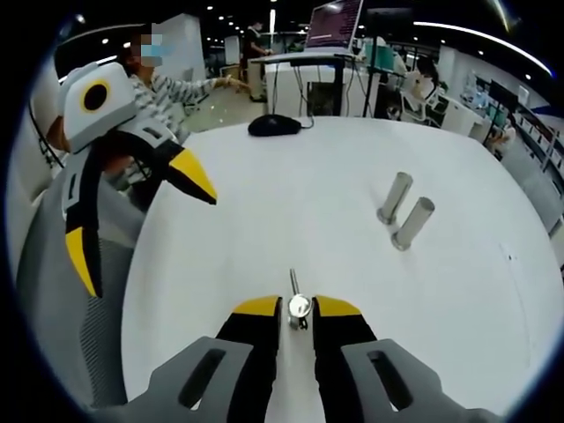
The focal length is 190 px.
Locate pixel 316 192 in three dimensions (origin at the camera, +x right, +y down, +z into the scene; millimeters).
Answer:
(33, -30, 243)

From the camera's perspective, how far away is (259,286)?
16.2 centimetres

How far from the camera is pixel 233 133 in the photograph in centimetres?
37.6

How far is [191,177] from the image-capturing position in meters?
0.115

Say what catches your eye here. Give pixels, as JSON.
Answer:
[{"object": "thin cotter pin", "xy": [293, 282]}]

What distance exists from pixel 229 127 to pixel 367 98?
1631 millimetres

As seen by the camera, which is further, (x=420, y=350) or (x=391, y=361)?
(x=420, y=350)

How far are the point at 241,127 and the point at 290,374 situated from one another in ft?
1.500

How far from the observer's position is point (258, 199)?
0.236 m

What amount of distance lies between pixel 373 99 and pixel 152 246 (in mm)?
2143

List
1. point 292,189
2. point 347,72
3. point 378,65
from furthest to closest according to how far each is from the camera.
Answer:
point 347,72
point 378,65
point 292,189

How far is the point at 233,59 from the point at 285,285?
233.30 inches

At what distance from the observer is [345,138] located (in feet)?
1.137

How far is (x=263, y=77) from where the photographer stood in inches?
106.79

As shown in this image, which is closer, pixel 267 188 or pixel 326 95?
pixel 267 188

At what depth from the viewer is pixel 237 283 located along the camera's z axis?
16.4 centimetres

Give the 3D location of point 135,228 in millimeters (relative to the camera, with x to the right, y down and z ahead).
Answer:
(-230, 19, 205)

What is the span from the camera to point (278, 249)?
0.618 ft
